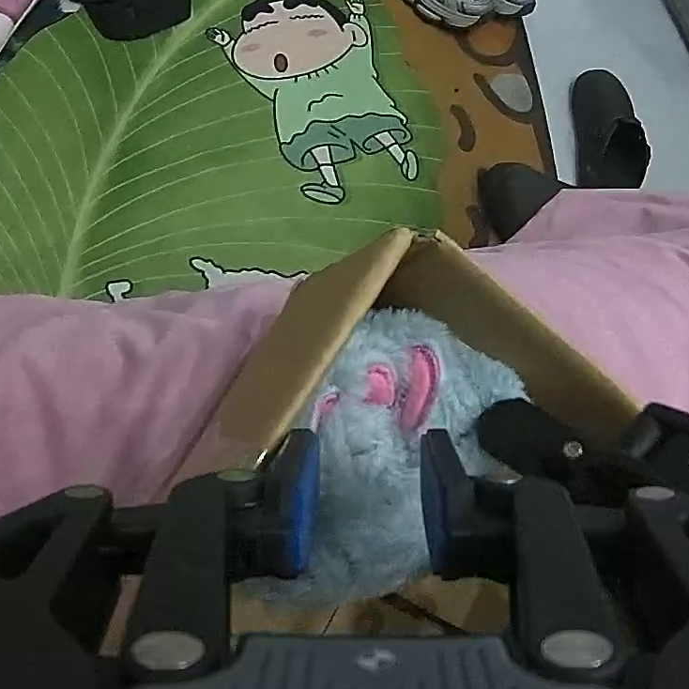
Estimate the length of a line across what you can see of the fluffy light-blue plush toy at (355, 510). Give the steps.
Actual span ~ 9.4 cm
Edge pixels: (291, 610), (465, 342)
Span in the image = sqrt((465 - 291)**2 + (610 - 342)**2) = 320 px
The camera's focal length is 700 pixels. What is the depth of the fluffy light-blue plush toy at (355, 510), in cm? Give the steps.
Distance = focal length * actual span / span in the image = 700 * 9.4 / 320 = 20.6 cm
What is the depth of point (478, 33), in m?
1.021
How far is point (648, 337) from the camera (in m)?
0.328
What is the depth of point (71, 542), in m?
0.079
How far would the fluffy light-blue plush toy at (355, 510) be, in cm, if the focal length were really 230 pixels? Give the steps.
Distance = focal length * actual span / span in the image = 230 * 9.4 / 320 = 6.8 cm
